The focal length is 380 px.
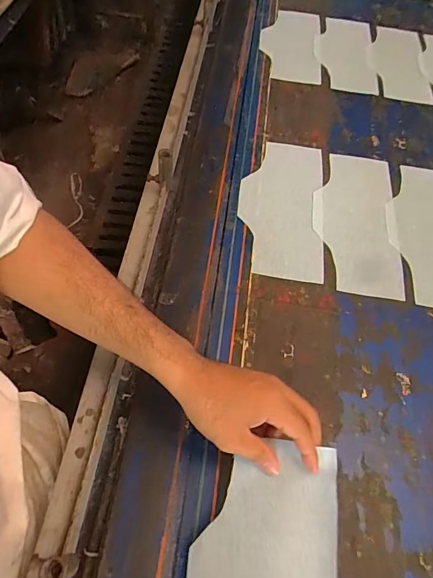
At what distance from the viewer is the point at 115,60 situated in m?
2.458

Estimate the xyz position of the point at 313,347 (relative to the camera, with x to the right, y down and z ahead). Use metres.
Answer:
(0.126, 0.076, 0.502)

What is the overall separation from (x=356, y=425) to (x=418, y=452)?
0.075 m

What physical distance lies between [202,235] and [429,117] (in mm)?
536

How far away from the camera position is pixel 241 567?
347 millimetres

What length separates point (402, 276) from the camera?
574 mm

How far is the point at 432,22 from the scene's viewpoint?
966 mm

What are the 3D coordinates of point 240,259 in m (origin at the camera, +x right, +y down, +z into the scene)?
(0.035, -0.043, 0.569)

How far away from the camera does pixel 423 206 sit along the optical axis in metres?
0.637

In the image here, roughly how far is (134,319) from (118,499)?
225 mm

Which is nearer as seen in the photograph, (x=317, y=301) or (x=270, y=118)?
(x=317, y=301)

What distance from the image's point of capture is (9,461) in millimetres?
381

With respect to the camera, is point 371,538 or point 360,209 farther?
point 360,209

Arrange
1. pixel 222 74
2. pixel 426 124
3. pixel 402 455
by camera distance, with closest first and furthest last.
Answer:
pixel 402 455 < pixel 426 124 < pixel 222 74

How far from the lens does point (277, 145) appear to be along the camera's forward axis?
0.691m

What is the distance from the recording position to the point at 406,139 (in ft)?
2.368

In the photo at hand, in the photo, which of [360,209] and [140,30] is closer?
[360,209]

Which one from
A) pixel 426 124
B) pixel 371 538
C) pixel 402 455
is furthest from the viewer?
pixel 426 124

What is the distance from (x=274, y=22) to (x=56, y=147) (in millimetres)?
1448

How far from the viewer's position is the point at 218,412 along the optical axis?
1.137 ft

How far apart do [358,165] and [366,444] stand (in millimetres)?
469

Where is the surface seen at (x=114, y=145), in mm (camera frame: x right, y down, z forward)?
(-537, -753, 2027)

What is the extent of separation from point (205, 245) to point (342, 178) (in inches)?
10.85
